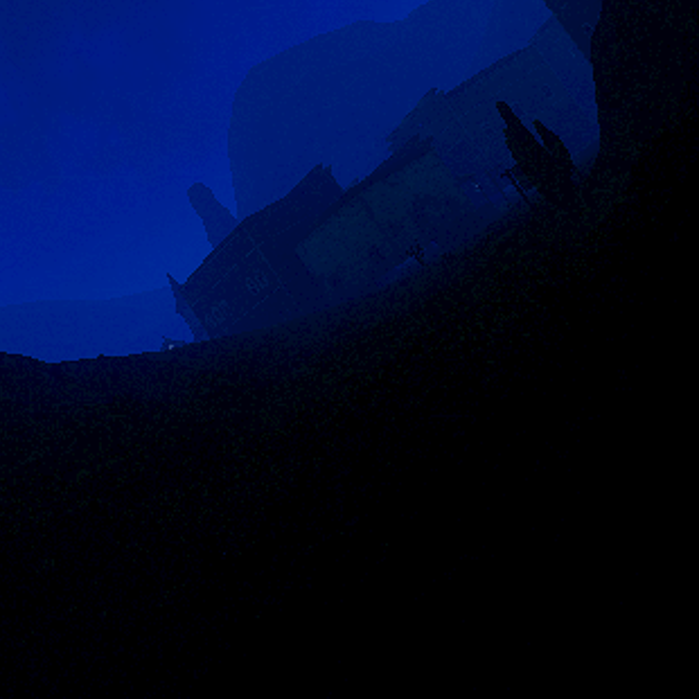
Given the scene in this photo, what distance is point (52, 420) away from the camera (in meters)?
23.2

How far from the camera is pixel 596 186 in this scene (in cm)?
2064

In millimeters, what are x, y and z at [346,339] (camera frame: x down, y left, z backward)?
(-498, 221, -31507)

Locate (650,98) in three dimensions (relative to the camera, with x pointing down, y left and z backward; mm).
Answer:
(-6640, -7822, -19428)

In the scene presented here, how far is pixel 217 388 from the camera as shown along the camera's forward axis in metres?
24.4

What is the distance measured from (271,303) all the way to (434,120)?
26005 mm

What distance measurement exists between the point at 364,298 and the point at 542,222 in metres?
20.8

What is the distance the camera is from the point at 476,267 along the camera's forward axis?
26.1 m

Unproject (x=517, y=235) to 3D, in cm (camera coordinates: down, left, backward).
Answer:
(-405, -580, -2588)

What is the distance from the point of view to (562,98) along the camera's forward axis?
7281 centimetres

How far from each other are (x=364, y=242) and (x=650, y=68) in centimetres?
3633

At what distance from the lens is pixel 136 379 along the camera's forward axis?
36.8 metres

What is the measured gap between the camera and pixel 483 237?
3821 centimetres

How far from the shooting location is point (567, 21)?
48.4 metres

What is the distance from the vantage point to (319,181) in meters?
67.6
